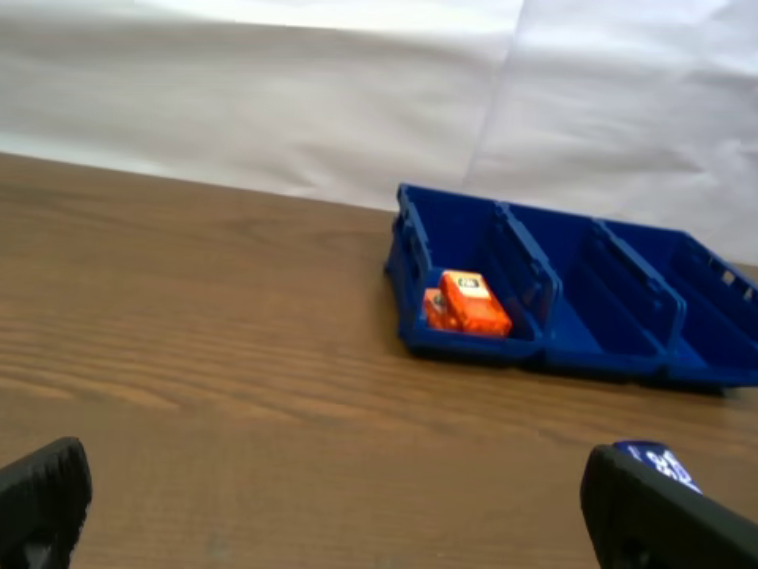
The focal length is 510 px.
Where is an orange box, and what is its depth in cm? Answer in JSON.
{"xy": [471, 302], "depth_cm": 38.8}
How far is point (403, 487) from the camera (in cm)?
29.4
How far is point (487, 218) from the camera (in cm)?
48.1
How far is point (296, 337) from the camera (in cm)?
39.2
